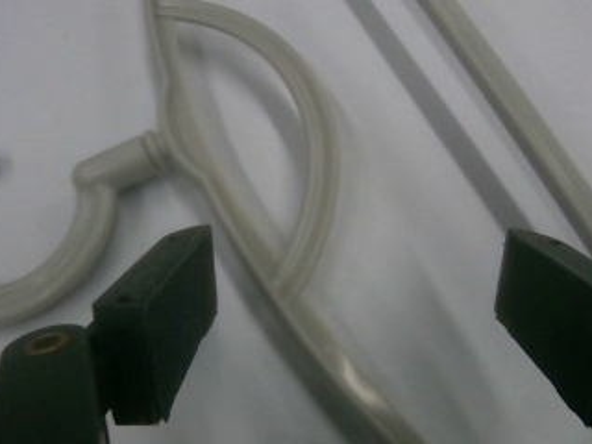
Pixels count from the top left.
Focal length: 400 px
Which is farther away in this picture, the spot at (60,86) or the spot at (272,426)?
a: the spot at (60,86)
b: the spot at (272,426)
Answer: a
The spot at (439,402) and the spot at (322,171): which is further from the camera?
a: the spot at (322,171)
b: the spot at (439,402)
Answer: a
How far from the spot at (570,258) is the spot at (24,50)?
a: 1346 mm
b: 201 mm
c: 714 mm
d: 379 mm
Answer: b
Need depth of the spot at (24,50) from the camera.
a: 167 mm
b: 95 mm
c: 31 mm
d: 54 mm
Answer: a
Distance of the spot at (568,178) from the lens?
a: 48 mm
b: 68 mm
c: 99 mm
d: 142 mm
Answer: d
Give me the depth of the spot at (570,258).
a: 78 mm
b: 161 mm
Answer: a
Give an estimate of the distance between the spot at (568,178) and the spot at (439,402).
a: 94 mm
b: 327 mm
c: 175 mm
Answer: a
